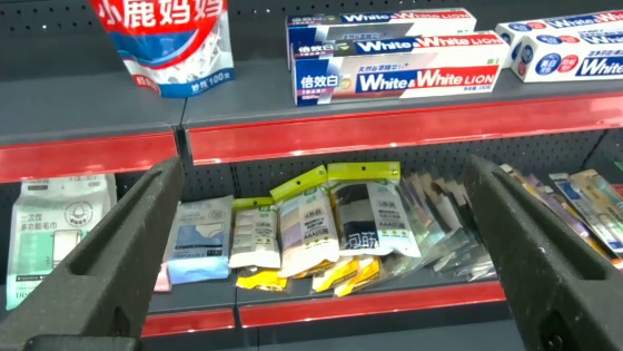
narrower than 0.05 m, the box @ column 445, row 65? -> no
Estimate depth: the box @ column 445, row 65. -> It's about 38.2 cm away.
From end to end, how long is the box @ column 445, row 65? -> About 22.0 cm, I think.
